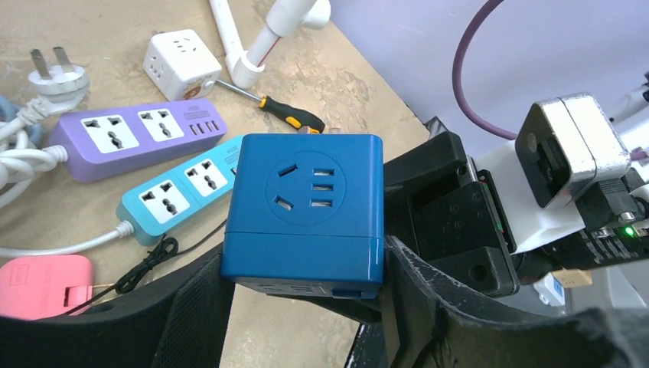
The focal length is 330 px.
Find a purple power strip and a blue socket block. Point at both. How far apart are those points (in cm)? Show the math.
Purple power strip: pixel (120, 139), depth ≈ 28.1 cm
Blue socket block: pixel (303, 245), depth ≈ 11.3 cm
Gap in the image plane ≈ 18.2 cm
Depth gap = 28.1 - 11.3 = 16.8 cm
Straight-line distance = sqrt(gap in the image plane^2 + depth gap^2) = sqrt(18.2^2 + 16.8^2) = 24.8 cm
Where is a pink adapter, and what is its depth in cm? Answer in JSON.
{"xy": [46, 281], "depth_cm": 24.4}
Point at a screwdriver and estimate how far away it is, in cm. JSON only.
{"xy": [296, 116], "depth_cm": 47.4}
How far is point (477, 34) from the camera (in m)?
0.64
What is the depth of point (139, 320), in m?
0.07
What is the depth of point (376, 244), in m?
0.11
